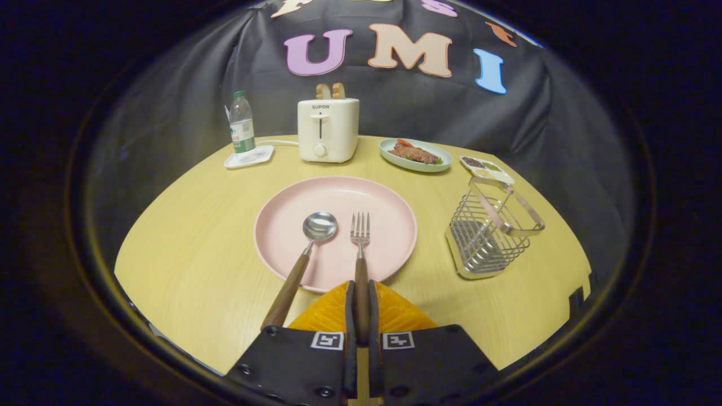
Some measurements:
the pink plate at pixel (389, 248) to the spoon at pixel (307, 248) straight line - 3.7 in.
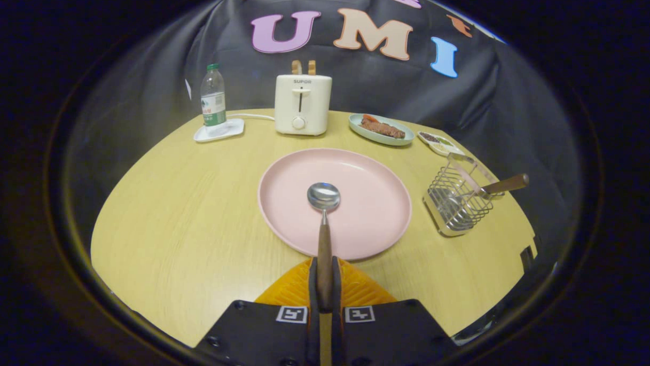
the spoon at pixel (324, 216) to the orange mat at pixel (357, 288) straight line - 4.7 in.
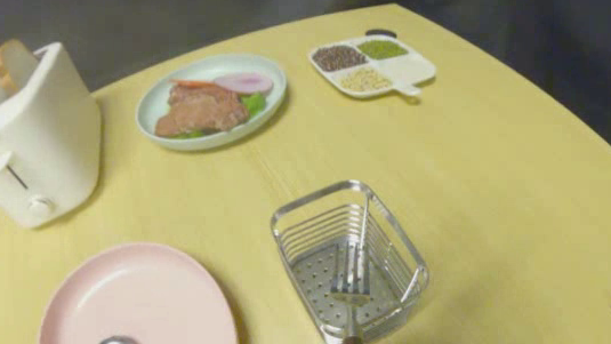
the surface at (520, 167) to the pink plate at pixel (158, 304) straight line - 16.7 in.
